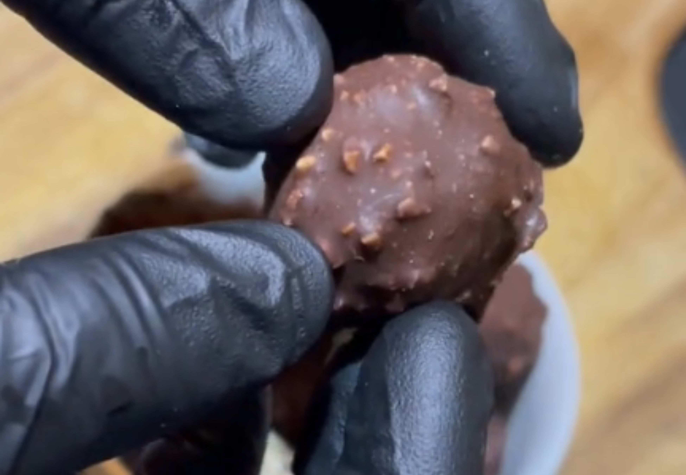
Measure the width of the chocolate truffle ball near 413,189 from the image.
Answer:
~3.1 cm
